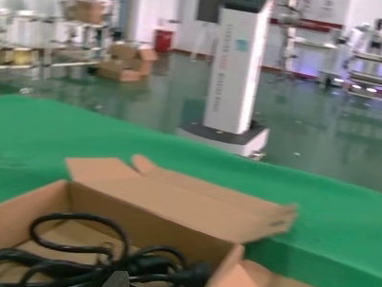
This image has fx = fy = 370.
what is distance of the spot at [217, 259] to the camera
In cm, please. around 41.1 centimetres
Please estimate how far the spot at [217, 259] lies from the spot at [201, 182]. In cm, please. around 24.8 centimetres
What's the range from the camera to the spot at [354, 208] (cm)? around 60.3 centimetres
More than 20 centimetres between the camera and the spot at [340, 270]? yes
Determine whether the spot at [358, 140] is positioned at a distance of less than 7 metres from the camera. yes
